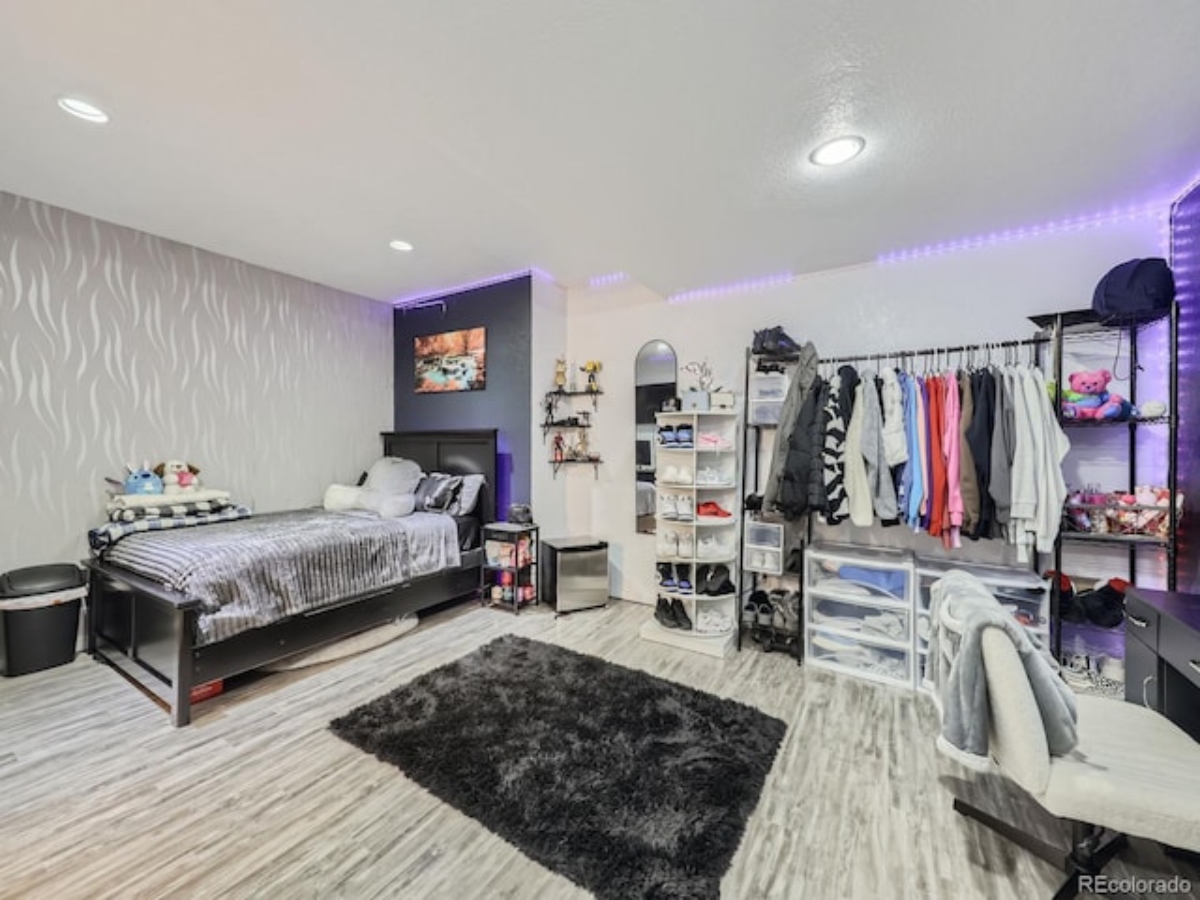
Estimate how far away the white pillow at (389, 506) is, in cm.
357.9
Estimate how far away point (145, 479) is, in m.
3.13
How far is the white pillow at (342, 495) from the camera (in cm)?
388.3
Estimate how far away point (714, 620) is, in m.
3.16
